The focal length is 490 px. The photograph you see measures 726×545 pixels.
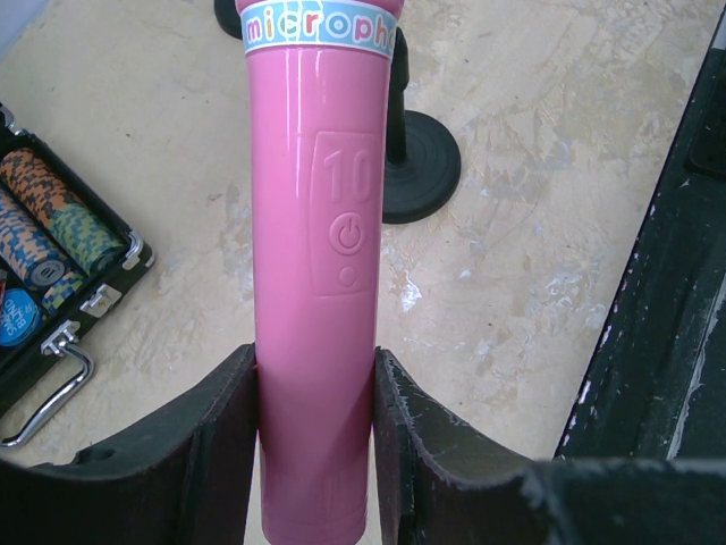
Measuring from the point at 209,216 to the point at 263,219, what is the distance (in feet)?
1.152

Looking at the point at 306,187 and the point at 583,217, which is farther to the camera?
the point at 583,217

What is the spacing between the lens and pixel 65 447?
1.249ft

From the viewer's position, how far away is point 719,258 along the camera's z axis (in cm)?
37.3

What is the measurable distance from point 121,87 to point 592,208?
484mm

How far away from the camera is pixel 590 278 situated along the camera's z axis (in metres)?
0.384

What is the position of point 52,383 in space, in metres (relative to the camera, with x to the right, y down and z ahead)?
(-0.265, 0.094, 0.400)

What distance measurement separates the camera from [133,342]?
1.335 feet

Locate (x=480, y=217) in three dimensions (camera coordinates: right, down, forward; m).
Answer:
(0.098, -0.046, 0.413)

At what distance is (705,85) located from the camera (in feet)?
1.404

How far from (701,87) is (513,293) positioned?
0.818ft

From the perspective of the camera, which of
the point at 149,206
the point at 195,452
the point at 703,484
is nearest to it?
the point at 703,484

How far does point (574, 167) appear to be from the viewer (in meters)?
0.420

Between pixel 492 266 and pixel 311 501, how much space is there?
0.990 ft

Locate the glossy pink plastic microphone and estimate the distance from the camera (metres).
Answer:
(319,227), 0.112 metres

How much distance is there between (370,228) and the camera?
0.386ft

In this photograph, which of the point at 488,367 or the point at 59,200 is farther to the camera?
the point at 59,200

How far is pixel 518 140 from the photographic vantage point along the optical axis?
1.429ft
